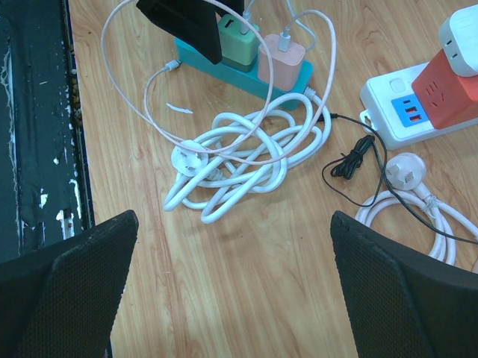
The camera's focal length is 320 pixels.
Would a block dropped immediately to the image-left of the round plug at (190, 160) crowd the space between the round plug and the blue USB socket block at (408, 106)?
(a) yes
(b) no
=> b
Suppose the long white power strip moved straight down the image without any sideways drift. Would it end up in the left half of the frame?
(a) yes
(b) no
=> b
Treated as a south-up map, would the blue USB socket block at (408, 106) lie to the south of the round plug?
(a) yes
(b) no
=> a
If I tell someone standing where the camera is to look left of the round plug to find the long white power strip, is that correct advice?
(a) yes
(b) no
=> b
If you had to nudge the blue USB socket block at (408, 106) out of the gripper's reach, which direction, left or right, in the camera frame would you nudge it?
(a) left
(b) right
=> b
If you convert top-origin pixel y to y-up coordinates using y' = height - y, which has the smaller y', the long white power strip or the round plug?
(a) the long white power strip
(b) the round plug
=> b
